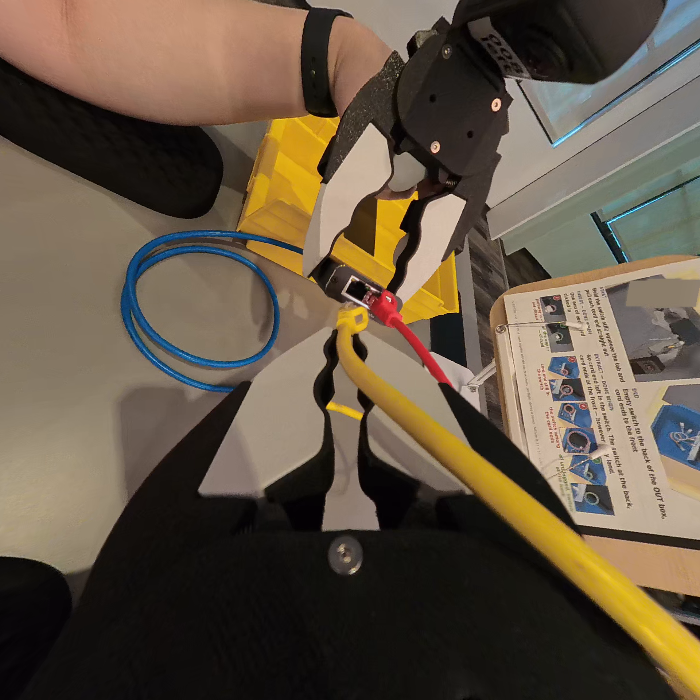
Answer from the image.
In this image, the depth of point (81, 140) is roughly 0.250 m.
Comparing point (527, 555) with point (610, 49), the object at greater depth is point (610, 49).
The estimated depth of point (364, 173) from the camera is 0.171 m.
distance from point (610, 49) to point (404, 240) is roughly 0.144 m
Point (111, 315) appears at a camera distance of 0.245 m.
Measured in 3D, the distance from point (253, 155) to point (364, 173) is 0.304 m.
